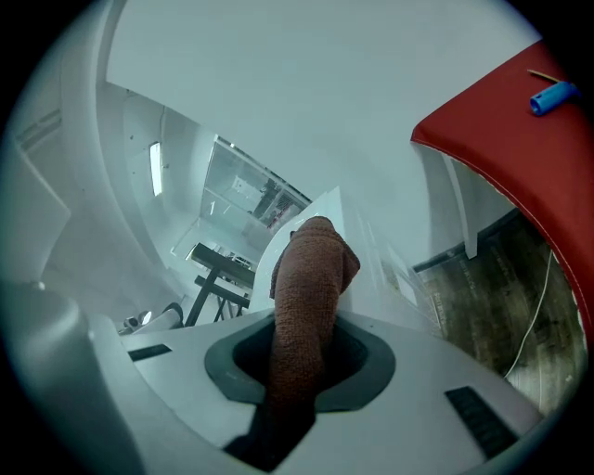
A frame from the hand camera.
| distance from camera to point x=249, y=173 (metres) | 2.6 |
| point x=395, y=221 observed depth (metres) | 0.5 |
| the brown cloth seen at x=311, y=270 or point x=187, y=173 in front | brown cloth seen at x=311, y=270 |
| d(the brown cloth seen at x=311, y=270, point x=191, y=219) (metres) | 4.9 |
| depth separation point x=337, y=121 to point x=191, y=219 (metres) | 3.3 |
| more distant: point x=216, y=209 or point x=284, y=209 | point x=216, y=209 |
